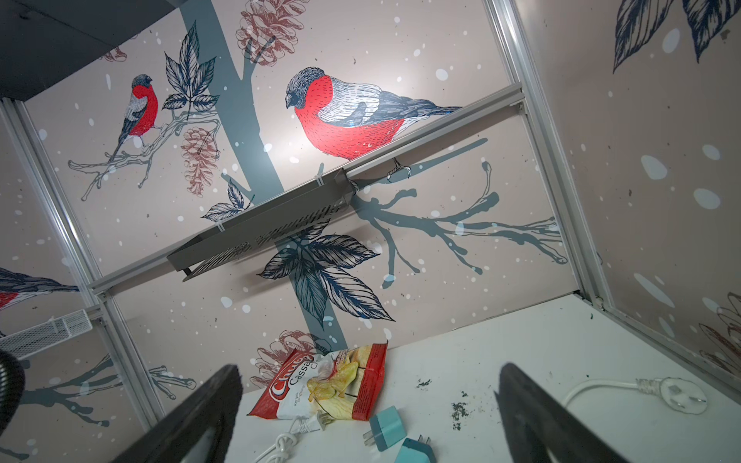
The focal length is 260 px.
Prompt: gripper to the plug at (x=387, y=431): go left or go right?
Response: right

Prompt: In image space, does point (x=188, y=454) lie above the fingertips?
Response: no

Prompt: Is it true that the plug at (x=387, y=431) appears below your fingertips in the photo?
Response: yes

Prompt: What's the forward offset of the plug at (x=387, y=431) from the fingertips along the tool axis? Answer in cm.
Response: approximately 15.0 cm

